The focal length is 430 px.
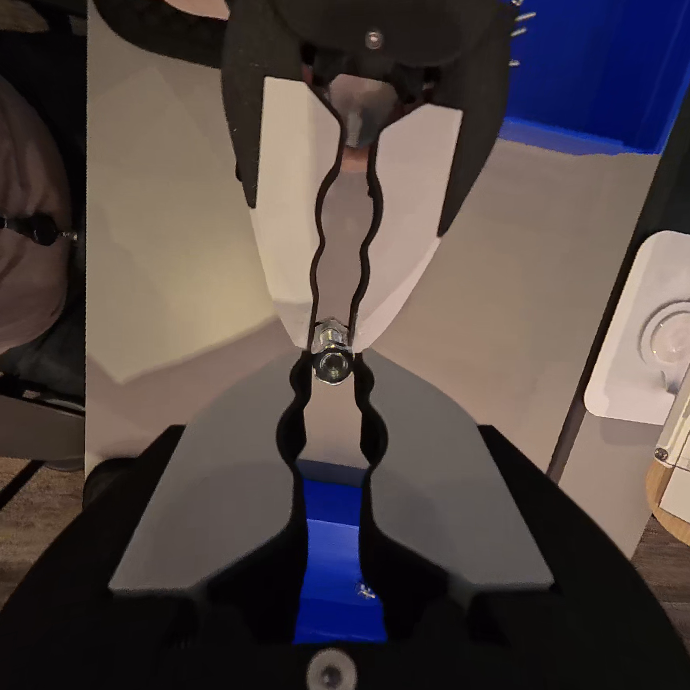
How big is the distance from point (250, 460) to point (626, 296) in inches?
21.76

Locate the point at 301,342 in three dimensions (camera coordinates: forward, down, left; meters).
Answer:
(0.170, 0.000, 0.017)

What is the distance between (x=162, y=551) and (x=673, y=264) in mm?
610

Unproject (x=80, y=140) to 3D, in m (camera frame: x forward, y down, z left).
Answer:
(0.538, -0.245, 0.321)

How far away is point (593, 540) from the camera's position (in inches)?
2.71

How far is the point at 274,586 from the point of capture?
0.069 m

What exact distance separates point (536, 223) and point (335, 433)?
327mm

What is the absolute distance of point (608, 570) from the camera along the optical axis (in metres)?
0.064

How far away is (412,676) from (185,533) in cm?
4.1

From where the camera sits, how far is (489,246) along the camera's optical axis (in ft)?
1.587

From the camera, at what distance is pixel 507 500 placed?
7.6cm

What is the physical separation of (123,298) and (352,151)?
352 millimetres

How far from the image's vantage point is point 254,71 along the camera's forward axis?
14.4 cm

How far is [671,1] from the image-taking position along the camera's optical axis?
387mm

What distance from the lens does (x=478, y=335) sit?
0.508 m

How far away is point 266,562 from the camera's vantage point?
6.6 cm

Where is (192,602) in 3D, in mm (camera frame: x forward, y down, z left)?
(59, 38, 22)
